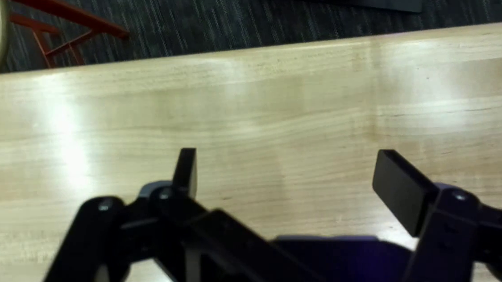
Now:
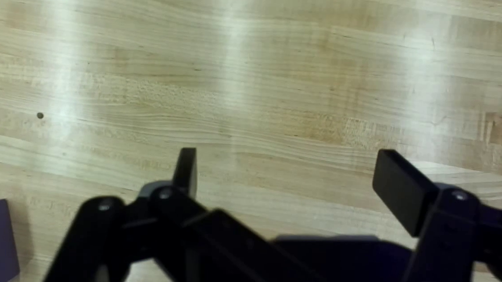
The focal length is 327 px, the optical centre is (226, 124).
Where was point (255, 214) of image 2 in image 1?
out of view
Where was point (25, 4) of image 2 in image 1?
[3, 171]
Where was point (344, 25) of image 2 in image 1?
[390, 102]
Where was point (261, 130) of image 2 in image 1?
hidden
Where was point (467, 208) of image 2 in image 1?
on the gripper
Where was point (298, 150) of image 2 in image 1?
hidden
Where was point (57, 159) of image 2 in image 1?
out of view
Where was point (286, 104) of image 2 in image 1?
[343, 212]
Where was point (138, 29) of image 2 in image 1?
[142, 167]
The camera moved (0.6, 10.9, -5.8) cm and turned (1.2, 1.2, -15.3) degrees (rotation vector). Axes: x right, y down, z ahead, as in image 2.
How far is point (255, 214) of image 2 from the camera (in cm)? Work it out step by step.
Match in image 1: out of view, so can't triangulate
Depth by eye ≈ 30.5 cm
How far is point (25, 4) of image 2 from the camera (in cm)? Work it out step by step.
Match in image 1: (3, 171)
Lens distortion: small
Corrected for the turn = (3, 171) rotated by (-1.2, -1.2, 15.3) degrees = (-13, 116)
Shift in y = 116 - 4 = 112 px
Pixels from centre = 116 - 124 = -8 px
Depth = (focal length × move down - pixels from centre × move ahead) / shift = (327 × 10.9 - (-8) × (-5.8)) / 112 = (3564.3 - 46.4) / 112 = 3517.9 / 112 = 31.4 cm
